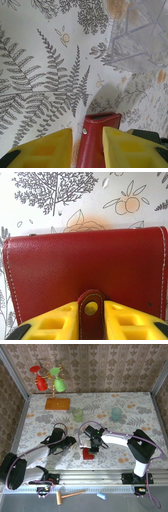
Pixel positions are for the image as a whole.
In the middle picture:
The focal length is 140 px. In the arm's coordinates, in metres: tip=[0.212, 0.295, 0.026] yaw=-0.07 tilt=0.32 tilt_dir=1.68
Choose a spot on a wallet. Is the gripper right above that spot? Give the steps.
Wallet: at (85, 263)
Where the gripper would land: (91, 308)
Error right in the picture: about -0.003 m
Error up in the picture: about 0.032 m
Picture right, in the arm's axes = (cos(yaw), sin(yaw)) = (cos(-0.07), sin(-0.07)) = (0.998, -0.070)
Picture up, in the arm's axes = (-sin(yaw), cos(yaw)) = (0.070, 0.998)
Move = error right * picture right + error up * picture up = -0.003 * (0.998, -0.070) + 0.032 * (0.070, 0.998) = (-0.001, 0.032) m
Target = tip + move = (0.212, 0.295) + (-0.001, 0.032) = (0.211, 0.327) m
Length of the move = sqrt((-0.001)^2 + 0.032^2) = 0.032 m
Lined up (within 0.02 m)? 0.032 >= 0.02, so no
